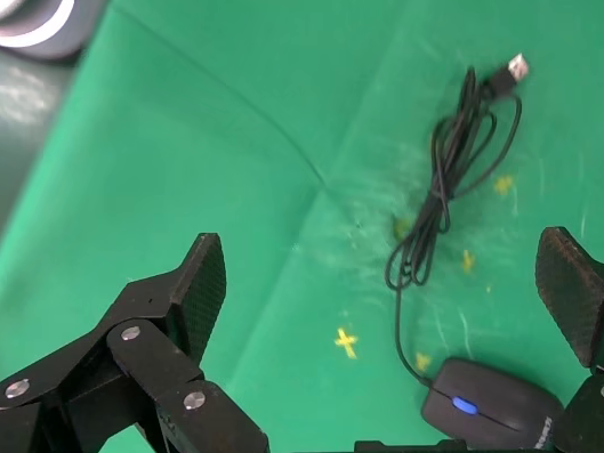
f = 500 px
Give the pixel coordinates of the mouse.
(489, 406)
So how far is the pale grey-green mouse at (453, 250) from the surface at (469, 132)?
I can't answer that: there isn't a pale grey-green mouse in the photo.
